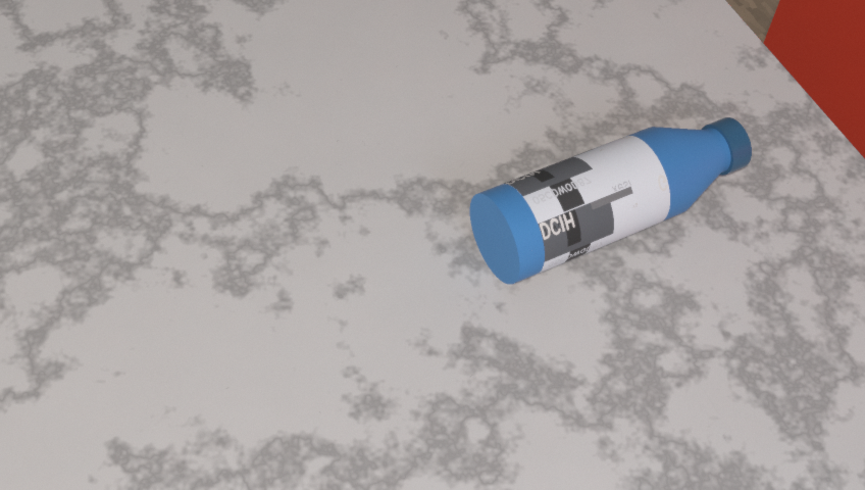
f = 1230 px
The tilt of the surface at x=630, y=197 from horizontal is 46°.
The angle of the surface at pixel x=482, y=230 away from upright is 0°.
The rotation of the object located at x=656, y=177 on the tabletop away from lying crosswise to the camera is 29°.
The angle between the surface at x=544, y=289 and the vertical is 90°.
